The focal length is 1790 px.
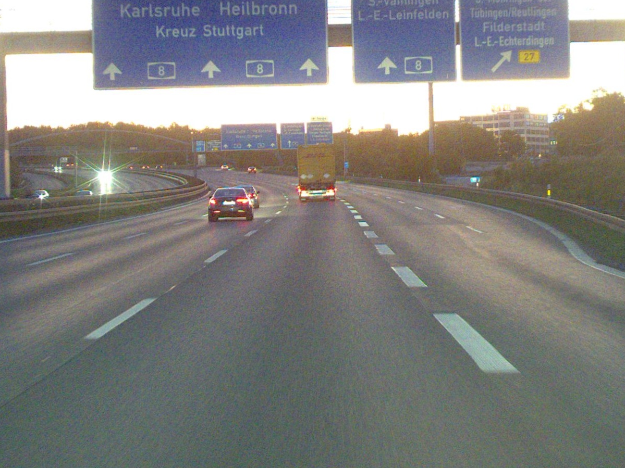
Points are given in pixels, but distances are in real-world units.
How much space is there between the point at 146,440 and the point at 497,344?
6.91 m

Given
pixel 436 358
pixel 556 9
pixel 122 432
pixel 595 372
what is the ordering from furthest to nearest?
pixel 556 9, pixel 436 358, pixel 595 372, pixel 122 432

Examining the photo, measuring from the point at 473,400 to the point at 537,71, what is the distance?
5645cm

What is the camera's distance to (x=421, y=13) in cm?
6836

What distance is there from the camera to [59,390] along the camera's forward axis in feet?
44.8

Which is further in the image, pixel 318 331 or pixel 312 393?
pixel 318 331

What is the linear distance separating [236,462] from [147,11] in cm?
5934

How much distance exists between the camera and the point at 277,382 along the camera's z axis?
1414 cm

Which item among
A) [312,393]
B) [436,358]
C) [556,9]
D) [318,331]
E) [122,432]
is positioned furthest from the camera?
[556,9]

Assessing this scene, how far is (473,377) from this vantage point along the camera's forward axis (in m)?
14.6

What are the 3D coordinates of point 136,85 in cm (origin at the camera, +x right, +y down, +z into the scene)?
(-673, -567, 6841)

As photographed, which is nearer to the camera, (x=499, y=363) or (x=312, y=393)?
(x=312, y=393)

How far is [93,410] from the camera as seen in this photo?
12.5 m

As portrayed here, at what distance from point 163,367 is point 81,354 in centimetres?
164

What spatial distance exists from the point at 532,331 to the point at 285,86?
50.0 m

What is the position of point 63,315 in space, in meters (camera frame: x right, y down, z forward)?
(-3.02, 0.98, 21.77)

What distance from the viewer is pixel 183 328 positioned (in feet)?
64.3

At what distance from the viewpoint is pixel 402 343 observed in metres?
17.6

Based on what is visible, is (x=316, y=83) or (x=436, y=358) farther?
(x=316, y=83)

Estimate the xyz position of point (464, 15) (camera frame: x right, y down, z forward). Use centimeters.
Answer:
(583, -833, 6830)

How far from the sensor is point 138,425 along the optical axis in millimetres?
11769

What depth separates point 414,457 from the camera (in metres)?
10.2

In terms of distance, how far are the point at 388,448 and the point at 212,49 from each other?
192ft
